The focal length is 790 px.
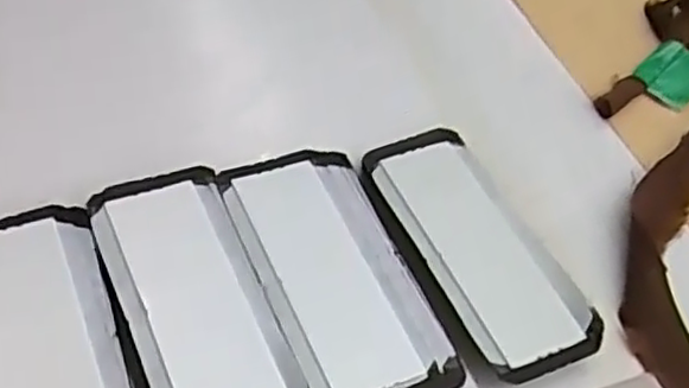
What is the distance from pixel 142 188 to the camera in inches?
17.72

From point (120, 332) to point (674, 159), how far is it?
0.376 metres

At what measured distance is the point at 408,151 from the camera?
1.668 ft

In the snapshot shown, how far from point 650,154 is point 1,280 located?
41.3 centimetres

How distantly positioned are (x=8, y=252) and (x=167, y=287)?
0.086m

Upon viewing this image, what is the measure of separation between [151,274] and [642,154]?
1.094ft

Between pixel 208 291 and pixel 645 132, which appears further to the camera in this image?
pixel 645 132

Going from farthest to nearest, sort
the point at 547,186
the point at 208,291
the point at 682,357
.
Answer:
the point at 547,186 → the point at 682,357 → the point at 208,291

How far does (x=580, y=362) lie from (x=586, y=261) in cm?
6.8

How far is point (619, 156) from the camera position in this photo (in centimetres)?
53.9

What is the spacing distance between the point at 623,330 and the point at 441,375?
0.116 metres

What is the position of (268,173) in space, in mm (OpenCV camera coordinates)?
(-46, -12, 477)

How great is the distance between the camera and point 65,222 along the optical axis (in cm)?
42.7

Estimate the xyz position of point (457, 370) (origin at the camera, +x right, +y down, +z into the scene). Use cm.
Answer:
(5.9, 9.3, 42.9)

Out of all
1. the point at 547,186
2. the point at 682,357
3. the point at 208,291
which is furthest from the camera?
the point at 547,186

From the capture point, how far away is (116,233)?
0.429m

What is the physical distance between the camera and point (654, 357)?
0.458m

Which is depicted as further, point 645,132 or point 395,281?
point 645,132

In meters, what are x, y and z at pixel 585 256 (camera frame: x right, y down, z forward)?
(0.143, 0.037, 0.486)

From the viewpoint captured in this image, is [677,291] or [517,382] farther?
[677,291]

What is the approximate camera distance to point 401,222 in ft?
1.567

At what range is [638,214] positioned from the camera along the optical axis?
0.510m

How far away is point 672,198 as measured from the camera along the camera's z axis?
524 millimetres
